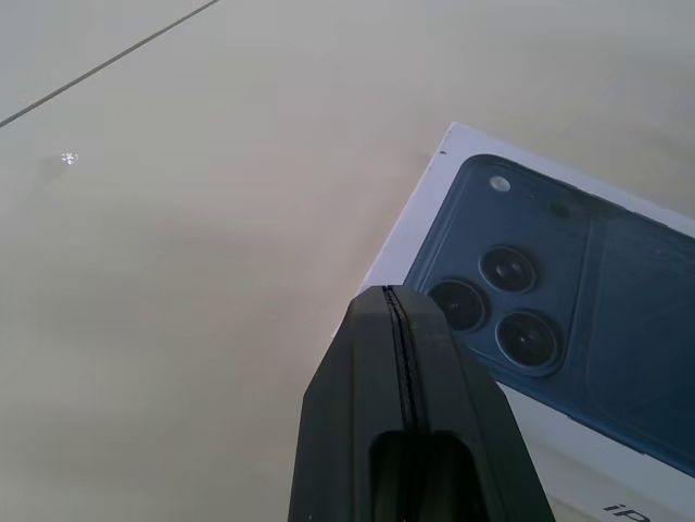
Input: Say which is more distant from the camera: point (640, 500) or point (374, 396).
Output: point (640, 500)
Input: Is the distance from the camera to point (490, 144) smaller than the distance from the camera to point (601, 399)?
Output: nope
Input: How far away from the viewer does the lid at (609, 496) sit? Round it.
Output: about 9 cm
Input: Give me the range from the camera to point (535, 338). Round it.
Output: about 11 cm
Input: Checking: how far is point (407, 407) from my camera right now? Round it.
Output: about 6 cm
